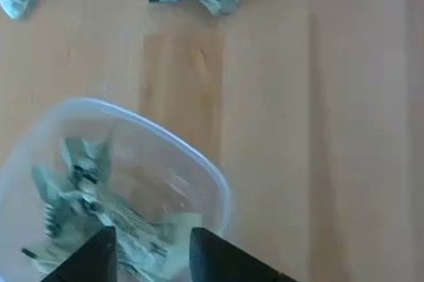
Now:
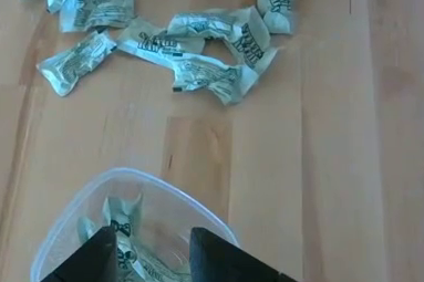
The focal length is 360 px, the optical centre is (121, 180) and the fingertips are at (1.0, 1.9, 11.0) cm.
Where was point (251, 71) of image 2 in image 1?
out of view
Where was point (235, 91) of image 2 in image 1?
out of view
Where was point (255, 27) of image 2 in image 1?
out of view
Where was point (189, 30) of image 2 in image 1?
out of view
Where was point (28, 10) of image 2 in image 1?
out of view
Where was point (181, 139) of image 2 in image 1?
[161, 64]
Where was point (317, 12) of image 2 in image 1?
out of view
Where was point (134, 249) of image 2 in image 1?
[101, 199]
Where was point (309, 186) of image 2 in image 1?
[317, 112]
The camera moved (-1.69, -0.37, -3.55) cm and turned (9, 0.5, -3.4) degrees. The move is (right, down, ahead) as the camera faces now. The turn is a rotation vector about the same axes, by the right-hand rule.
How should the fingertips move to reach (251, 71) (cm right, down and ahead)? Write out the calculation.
In image 1: out of view, so can't triangulate
Estimated depth ≈ 23.0 cm
Right of the camera = (x - centre x) · depth / focal length = (251 - 121) · 23.0 / 360 = 8.3 cm
Down from the camera = (y - centre y) · depth / focal length = (71 - 180) · 23.0 / 360 = -7.0 cm
From the fingertips = (right, down, depth) - fingertips = (8.3, -7.0, 23.0) - (1.0, 1.9, 11.0) = (7.3, -8.9, 12.0) cm
Between the fingers? no
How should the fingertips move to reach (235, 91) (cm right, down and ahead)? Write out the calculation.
In image 1: out of view, so can't triangulate
Estimated depth ≈ 23.4 cm
Right of the camera = (x - centre x) · depth / focal length = (235 - 121) · 23.4 / 360 = 7.4 cm
Down from the camera = (y - centre y) · depth / focal length = (91 - 180) · 23.4 / 360 = -5.8 cm
From the fingertips = (right, down, depth) - fingertips = (7.4, -5.8, 23.4) - (1.0, 1.9, 11.0) = (6.4, -7.7, 12.4) cm
Between the fingers? no
